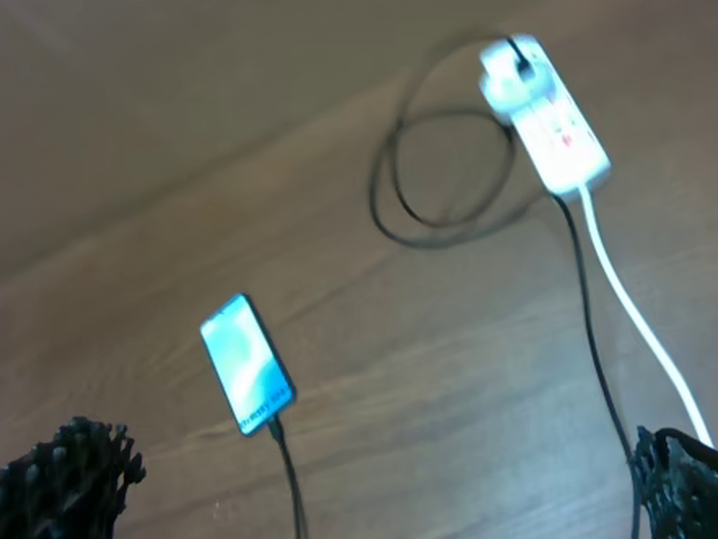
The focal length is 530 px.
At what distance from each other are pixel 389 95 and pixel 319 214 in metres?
0.184

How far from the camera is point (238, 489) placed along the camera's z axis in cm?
57.0

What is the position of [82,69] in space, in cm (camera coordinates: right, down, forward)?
(-32.1, -23.4, 62.7)

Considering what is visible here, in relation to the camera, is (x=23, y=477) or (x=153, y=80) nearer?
(x=23, y=477)

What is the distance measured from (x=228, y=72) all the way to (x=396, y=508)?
535mm

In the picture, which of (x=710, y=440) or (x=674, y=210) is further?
(x=674, y=210)

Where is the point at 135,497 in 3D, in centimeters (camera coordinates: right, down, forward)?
(-25.6, 26.3, 62.7)

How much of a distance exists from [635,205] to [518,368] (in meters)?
0.192

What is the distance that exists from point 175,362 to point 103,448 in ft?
2.052

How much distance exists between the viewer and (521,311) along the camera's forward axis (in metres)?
0.500

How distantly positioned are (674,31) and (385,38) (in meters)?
0.330

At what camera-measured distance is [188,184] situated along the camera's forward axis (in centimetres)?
80.6

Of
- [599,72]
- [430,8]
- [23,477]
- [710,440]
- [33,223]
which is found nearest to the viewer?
[23,477]

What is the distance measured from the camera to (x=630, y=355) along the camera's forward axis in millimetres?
442

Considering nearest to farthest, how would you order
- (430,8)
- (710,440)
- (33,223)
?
(710,440), (430,8), (33,223)

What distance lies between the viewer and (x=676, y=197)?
0.472 meters

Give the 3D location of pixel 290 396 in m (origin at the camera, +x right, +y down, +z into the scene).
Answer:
(-0.072, 0.136, 0.576)

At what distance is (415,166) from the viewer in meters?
0.624

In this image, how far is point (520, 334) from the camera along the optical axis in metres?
0.493

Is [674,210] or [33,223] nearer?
[674,210]

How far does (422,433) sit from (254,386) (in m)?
0.205

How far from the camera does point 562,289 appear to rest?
49.0 cm

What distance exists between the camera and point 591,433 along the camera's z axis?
1.425 ft
